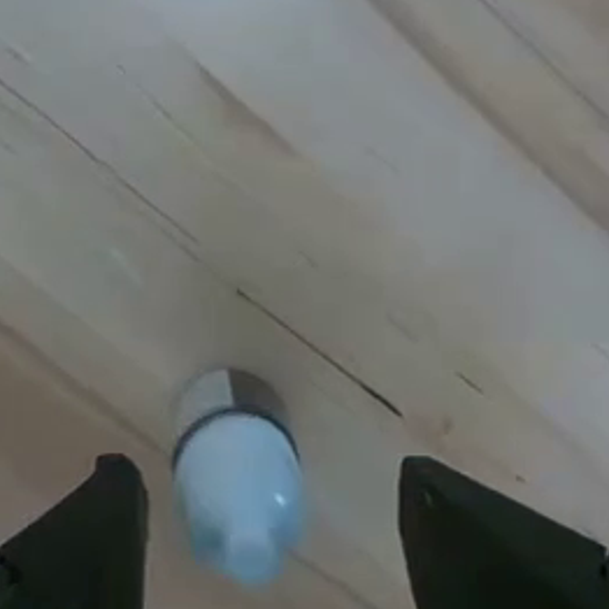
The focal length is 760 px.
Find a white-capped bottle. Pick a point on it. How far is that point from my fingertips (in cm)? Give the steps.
Where the fingertips would meet: pixel (274, 483), depth ≈ 10.9 cm
White-capped bottle: pixel (231, 466), depth ≈ 10.1 cm
Forward = object depth - fingertip depth = 10.1 - 10.9 = -0.8 cm
Right of the fingertips ≈ -0.7 cm
Down from the fingertips ≈ -0.4 cm
Total distance = √(forward² + right² + down²) = √((-0.8)² + (-0.7)² + (-0.4)²) = 1.1 cm
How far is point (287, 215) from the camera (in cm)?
12.4
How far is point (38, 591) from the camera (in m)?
0.067
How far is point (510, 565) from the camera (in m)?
0.075
